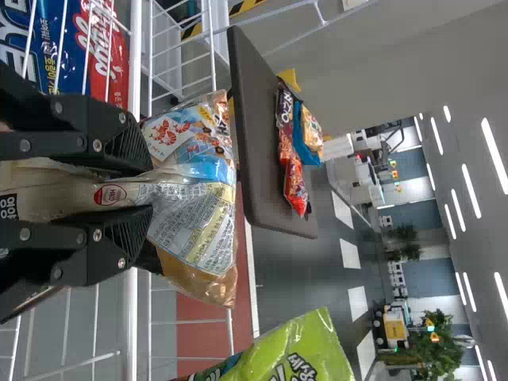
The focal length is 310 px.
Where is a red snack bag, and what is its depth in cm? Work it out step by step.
Position in the image: (295, 192)
Endpoints: (288, 161), (300, 216)
Apparent size = √((300 − 288)² + (216 − 161)²) = 56 px
Real size ≈ 23.0 cm
Distance from the camera = focal length × real size / apparent size = 310 × 23.0 / 56 = 127.3 cm
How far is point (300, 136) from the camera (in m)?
1.384
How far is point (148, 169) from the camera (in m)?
0.173
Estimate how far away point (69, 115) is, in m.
0.120
